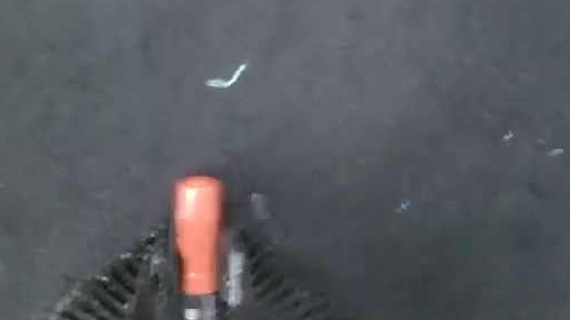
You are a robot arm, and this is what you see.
Measured across, the red-brown cap comes to 1.0 centimeters.
The red-brown cap appears at a camera distance of 11.7 centimeters.
From one end to the other, the red-brown cap is roughly 2.8 centimeters.
